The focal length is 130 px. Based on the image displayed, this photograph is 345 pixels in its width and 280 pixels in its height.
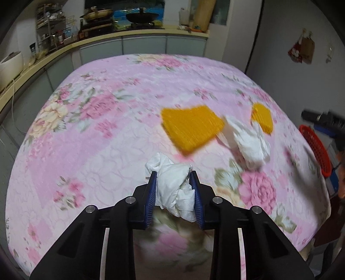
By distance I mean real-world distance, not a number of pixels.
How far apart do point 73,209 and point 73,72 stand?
437mm

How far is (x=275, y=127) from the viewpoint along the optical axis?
21.9 cm

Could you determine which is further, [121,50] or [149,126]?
[121,50]

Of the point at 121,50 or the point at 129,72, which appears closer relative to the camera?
the point at 129,72

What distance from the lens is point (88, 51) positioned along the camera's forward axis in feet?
2.34

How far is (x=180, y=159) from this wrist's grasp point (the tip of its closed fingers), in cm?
3.3

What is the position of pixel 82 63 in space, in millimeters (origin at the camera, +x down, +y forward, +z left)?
(-659, 764, 745)

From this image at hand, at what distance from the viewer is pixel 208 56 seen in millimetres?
1011

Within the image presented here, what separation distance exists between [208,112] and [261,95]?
25.1cm

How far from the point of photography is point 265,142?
0.15 meters

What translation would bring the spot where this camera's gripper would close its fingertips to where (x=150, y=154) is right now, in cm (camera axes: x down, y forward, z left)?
(-2.1, 2.6, 2.5)

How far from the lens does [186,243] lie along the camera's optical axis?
0.10m

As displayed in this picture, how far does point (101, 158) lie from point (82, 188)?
0.04 meters

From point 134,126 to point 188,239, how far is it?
0.16 meters

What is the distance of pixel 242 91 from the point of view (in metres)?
0.30

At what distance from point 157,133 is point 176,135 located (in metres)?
0.04

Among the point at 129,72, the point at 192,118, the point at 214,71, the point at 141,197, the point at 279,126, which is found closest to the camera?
the point at 141,197

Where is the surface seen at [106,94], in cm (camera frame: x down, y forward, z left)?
(-10.1, 23.6, 13.5)

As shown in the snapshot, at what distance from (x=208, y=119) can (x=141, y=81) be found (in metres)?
0.19

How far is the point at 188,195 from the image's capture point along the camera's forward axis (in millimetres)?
89

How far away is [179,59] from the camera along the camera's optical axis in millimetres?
395

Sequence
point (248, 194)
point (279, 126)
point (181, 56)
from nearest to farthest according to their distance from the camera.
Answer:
point (248, 194) → point (279, 126) → point (181, 56)

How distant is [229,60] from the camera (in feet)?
2.92

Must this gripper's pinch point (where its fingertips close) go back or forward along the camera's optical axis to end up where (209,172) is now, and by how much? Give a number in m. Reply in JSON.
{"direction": "forward", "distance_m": 0.019}

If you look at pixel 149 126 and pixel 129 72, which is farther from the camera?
pixel 129 72

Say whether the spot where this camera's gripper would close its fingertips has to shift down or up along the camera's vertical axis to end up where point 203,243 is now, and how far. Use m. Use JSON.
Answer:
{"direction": "down", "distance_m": 0.060}

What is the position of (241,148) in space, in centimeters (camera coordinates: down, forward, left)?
(0.7, 14.8, -8.5)
